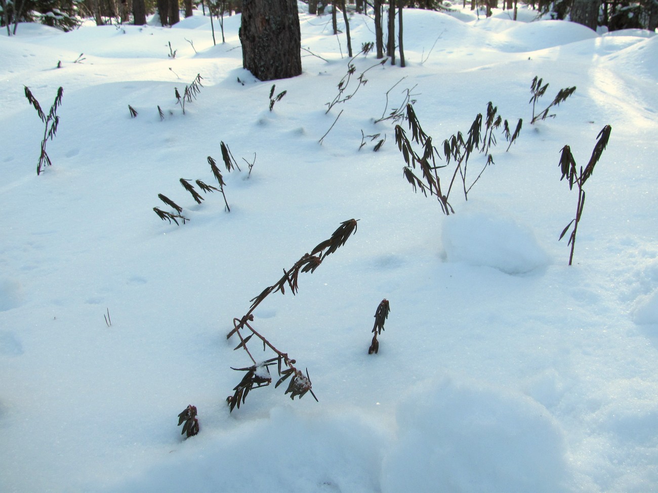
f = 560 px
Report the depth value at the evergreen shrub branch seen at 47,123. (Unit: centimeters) 190.4 cm
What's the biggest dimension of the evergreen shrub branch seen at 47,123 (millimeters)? 275 mm
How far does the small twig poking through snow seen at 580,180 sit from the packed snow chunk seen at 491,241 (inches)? 8.0 in
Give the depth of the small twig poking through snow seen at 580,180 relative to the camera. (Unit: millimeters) 1043 mm
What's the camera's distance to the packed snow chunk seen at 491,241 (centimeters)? 103.2 cm
